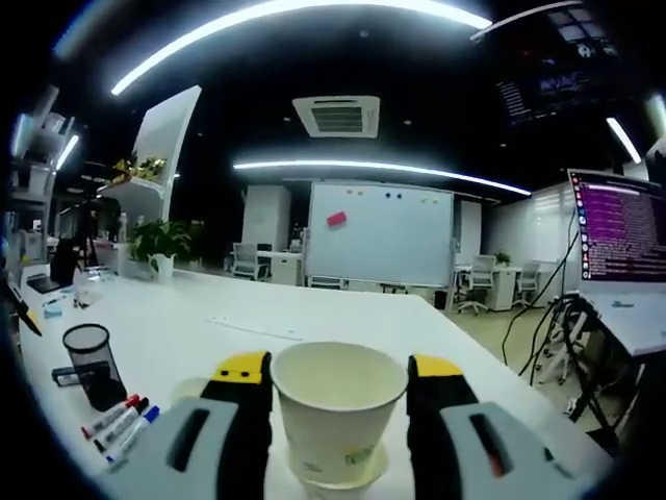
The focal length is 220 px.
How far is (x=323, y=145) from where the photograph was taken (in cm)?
338.6

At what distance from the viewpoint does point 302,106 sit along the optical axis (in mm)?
2046

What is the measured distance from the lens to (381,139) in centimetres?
302.9

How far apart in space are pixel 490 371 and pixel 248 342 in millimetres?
527

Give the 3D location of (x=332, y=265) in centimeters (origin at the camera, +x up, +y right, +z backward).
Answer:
(-8.6, -6.2, -132.6)

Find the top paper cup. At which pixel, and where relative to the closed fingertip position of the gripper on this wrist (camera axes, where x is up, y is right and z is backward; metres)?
(336, 411), offset (-0.008, -0.014, 0.058)

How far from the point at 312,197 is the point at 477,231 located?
537.8cm

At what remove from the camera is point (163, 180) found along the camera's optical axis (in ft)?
3.338

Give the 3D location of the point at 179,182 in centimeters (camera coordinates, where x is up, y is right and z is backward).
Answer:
(149.3, -358.6, -366.7)

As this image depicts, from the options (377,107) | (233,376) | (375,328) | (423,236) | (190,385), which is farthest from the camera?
(377,107)

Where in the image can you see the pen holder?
[90,359]

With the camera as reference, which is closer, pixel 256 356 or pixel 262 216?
pixel 256 356

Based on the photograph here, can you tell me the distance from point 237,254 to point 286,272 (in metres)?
0.949

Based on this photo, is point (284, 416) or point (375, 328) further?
point (375, 328)

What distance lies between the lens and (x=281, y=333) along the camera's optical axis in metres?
0.509

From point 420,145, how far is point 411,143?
162mm

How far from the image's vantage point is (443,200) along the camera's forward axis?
123.6 cm

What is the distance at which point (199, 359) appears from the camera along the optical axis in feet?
1.027

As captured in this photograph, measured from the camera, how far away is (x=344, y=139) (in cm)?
314.7
